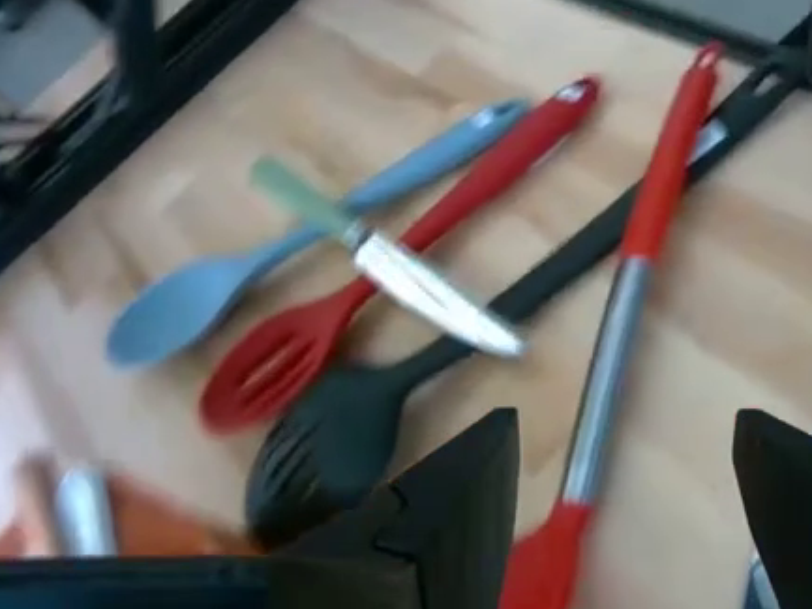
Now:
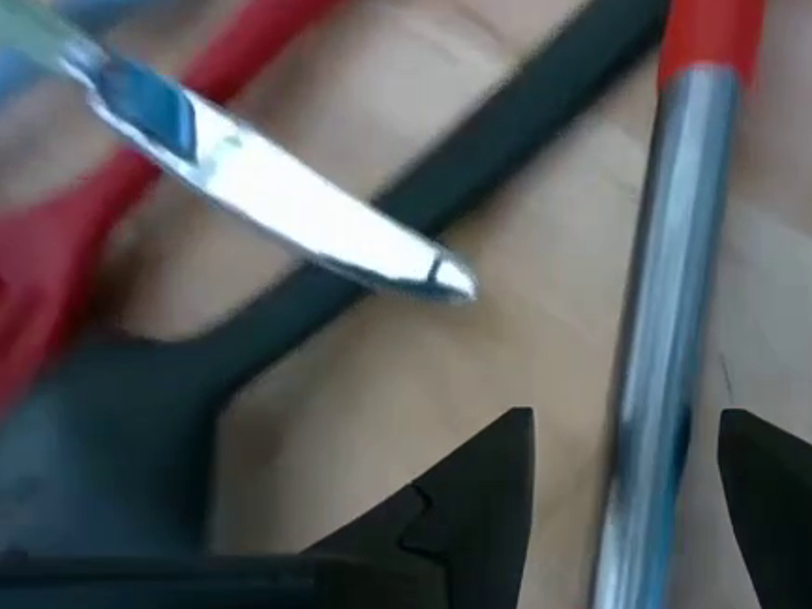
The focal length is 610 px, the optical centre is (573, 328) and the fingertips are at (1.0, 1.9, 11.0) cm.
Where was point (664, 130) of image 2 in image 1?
[617, 281]
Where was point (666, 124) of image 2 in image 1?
[619, 278]
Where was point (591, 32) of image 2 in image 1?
[593, 234]
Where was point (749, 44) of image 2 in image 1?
[657, 247]
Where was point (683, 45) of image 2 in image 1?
[629, 245]
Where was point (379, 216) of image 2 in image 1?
[482, 312]
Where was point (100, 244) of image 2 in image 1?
[347, 321]
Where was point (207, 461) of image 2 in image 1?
[398, 421]
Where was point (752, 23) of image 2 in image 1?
[659, 238]
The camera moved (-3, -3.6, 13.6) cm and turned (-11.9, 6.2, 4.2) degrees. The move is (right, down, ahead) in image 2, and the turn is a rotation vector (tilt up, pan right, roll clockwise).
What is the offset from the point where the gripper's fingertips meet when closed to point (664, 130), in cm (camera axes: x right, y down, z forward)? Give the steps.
Same point in image 1: (617, 281)
Lens distortion: small
Without the rotation = (617, 281) rotated by (11.9, -6.2, -4.2) degrees = (543, 149)
Disparity in x = 543 - 664 = -121 px
Pixels from centre = 543 - 573 = -30 px
Depth = (focal length × move right - pixels from centre × move ahead) / disparity = (610 × (-3) - (-30) × 13.6) / (-121) = (-1830 - (-408)) / (-121) = -1422 / (-121) = 11.8 cm
Right of the camera = (x - centre x) × depth / focal length = (664 - 573) × 11.8 / 610 = 1.8 cm
Down from the camera = (y - centre y) × depth / focal length = (130 - 328) × 11.8 / 610 = -3.8 cm
Offset = (right, down, depth) - fingertips = (1.8, -3.8, 11.8) - (1.0, 1.9, 11.0) = (0.8, -5.7, 0.8) cm
If I closed now, would that point be between the fingertips? no
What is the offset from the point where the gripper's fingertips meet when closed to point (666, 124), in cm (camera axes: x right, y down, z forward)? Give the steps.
Same point in image 1: (619, 278)
Lens distortion: small
Without the rotation = (619, 278) rotated by (11.9, -6.2, -4.2) degrees = (545, 146)
Disparity in x = 545 - 666 = -121 px
Pixels from centre = 545 - 573 = -28 px
Depth = (focal length × move right - pixels from centre × move ahead) / disparity = (610 × (-3) - (-28) × 13.6) / (-121) = (-1830 - (-380.8)) / (-121) = -1449.2 / (-121) = 12.0 cm
Right of the camera = (x - centre x) × depth / focal length = (666 - 573) × 12.0 / 610 = 1.8 cm
Down from the camera = (y - centre y) × depth / focal length = (124 - 328) × 12.0 / 610 = -4.0 cm
Offset = (right, down, depth) - fingertips = (1.8, -4.0, 12.0) - (1.0, 1.9, 11.0) = (0.8, -5.9, 1.0) cm
If I closed now, would that point be between the fingertips? no
